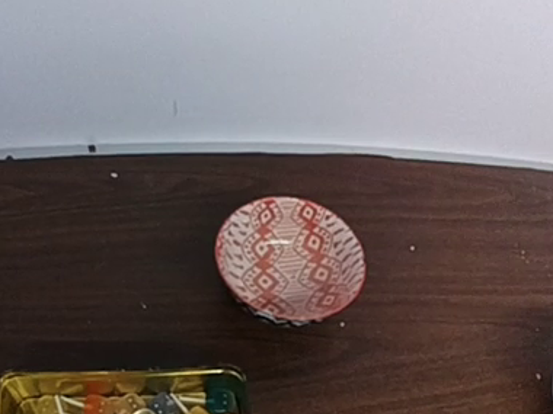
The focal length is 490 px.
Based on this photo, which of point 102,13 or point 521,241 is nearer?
point 102,13

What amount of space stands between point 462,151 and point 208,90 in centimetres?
33.6

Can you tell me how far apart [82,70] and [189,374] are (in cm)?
32.0

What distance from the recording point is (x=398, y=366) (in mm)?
386

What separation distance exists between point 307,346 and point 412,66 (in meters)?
0.32

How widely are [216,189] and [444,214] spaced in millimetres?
248

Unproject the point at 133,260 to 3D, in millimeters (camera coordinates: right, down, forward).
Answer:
(-126, 46, 416)

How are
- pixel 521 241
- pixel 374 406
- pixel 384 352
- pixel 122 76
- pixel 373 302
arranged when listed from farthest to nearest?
pixel 521 241
pixel 122 76
pixel 373 302
pixel 384 352
pixel 374 406

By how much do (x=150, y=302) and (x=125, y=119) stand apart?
21.9 cm

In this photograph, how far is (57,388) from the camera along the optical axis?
0.981 feet

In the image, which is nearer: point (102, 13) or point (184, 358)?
point (184, 358)

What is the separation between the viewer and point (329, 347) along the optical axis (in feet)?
1.27

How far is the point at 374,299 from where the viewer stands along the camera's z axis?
429 millimetres

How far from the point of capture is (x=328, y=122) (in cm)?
55.7

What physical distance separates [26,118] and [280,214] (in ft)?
0.98

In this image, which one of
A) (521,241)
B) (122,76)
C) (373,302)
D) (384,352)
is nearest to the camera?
(384,352)

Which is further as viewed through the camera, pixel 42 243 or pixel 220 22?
pixel 220 22

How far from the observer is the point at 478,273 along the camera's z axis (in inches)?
18.50

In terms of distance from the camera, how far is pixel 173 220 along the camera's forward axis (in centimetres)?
45.5

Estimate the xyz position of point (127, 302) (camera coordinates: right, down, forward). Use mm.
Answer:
(-123, 78, 387)

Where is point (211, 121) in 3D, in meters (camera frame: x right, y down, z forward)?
(-0.070, -0.095, 0.532)

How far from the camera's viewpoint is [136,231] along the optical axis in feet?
1.44

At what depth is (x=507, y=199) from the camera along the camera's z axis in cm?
56.0
